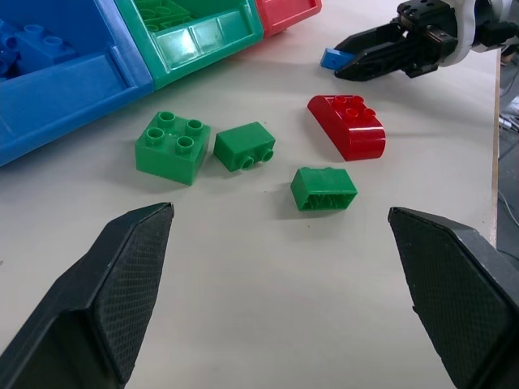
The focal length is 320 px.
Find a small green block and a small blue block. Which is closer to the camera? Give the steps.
Small green block: pixel (172, 145), depth ≈ 16.4 cm
Small blue block: pixel (334, 60), depth ≈ 28.6 cm
Compare the depths: 16.4 < 28.6
Answer: small green block
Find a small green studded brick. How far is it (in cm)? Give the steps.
Location: (319, 190)
Opposite edges: (291, 189), (356, 189)
Span in the image = 356 - 291 = 65 px
Physical span ≈ 3.5 cm
Distance = focal length * physical span / span in the image = 320 * 3.5 / 65 = 17.2 cm
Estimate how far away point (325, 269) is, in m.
0.155
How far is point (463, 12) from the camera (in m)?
0.248
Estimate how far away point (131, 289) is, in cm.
7.0
